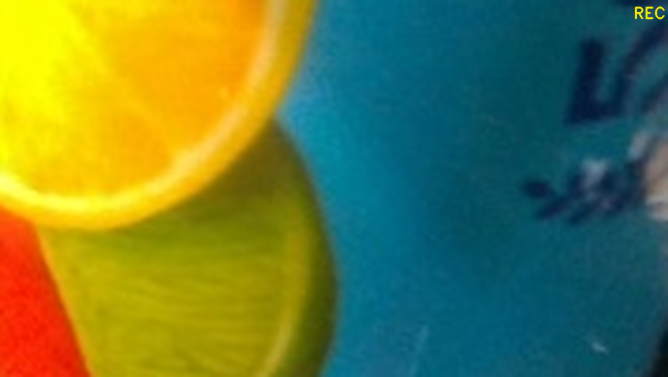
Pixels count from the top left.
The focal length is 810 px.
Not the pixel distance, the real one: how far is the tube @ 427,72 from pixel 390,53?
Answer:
The distance is about 2 mm.
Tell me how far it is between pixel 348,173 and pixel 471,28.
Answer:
~10 mm
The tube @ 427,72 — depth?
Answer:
That's 42 mm.
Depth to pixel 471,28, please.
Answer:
41 mm.
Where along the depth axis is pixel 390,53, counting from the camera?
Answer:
It's about 41 mm away.
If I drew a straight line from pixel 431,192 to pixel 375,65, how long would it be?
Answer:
8 mm or so.
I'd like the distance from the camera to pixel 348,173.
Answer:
Close to 44 mm.
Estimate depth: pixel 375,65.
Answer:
About 41 mm.
